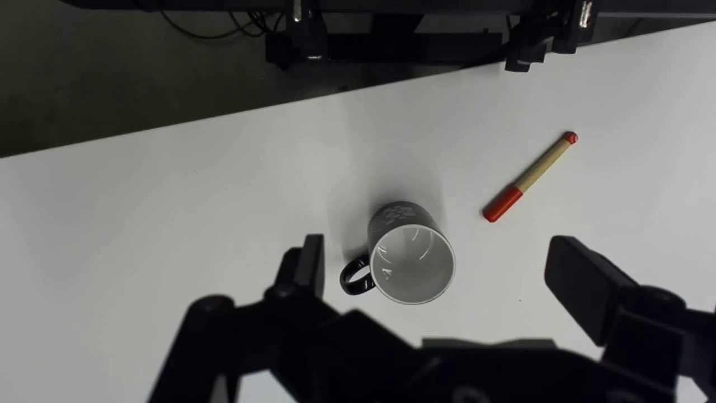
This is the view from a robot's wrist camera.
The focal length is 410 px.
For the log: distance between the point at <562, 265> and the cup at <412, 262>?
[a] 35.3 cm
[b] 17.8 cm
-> [a] 35.3 cm
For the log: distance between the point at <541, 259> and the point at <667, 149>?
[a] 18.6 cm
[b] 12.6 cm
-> [a] 18.6 cm
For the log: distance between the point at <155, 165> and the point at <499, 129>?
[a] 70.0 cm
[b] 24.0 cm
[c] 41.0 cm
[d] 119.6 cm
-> [c] 41.0 cm
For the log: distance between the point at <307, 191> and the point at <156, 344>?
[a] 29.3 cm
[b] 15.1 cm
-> [a] 29.3 cm
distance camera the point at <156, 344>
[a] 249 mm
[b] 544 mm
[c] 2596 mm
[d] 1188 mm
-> [b] 544 mm
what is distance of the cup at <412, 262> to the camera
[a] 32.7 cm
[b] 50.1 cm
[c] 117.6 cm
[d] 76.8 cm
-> [b] 50.1 cm
